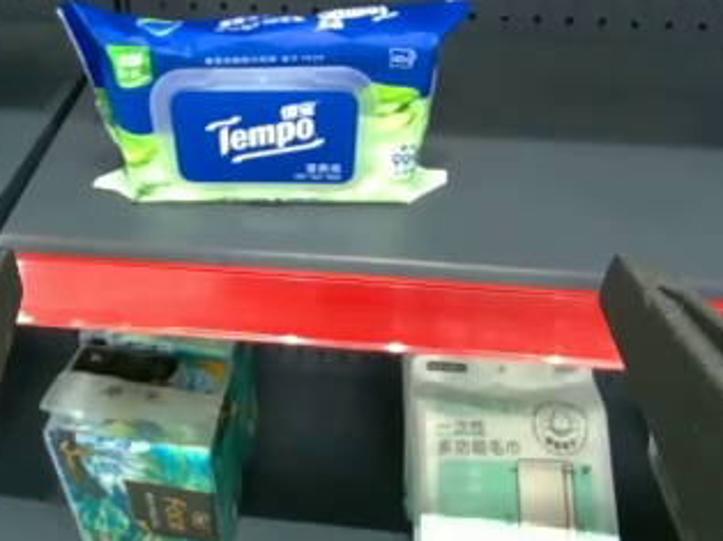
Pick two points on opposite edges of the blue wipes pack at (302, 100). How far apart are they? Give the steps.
Physical span ≈ 17.7 cm
Opposite edges: (98, 102), (432, 100)
Span in the image = sqrt((432 - 98)^2 + (102 - 100)^2) = 334 px
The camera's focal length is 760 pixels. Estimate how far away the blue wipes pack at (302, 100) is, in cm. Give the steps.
Depth = focal length * physical span / span in the image = 760 * 17.7 / 334 = 40.3 cm
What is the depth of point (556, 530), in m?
0.658
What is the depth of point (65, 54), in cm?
60.0
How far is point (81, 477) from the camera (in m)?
0.637
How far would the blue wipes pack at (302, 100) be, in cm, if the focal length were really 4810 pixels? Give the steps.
Depth = focal length * physical span / span in the image = 4810 * 17.7 / 334 = 254.9 cm
